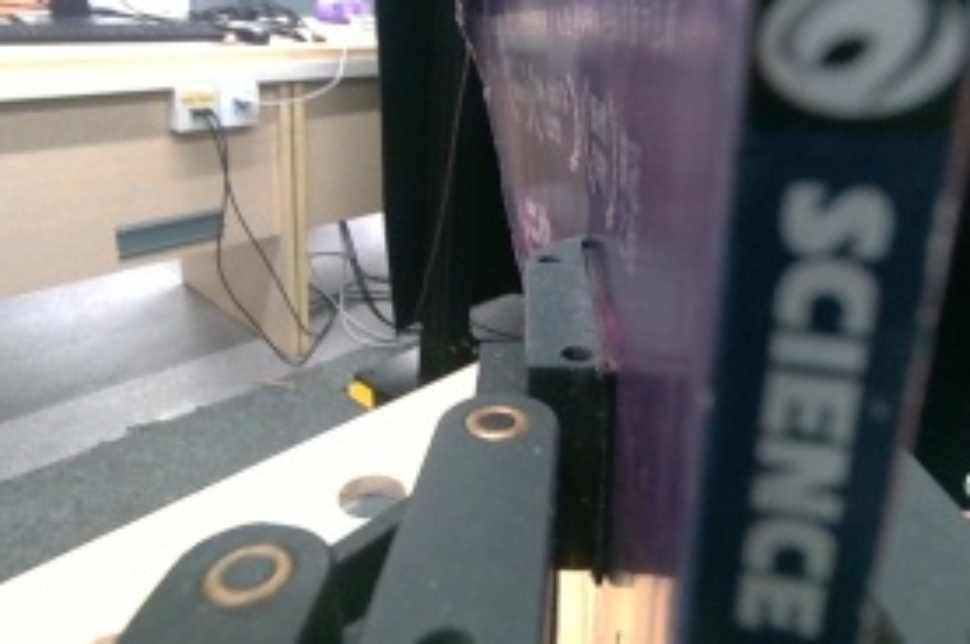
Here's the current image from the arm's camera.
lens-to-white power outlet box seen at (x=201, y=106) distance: 148.3 centimeters
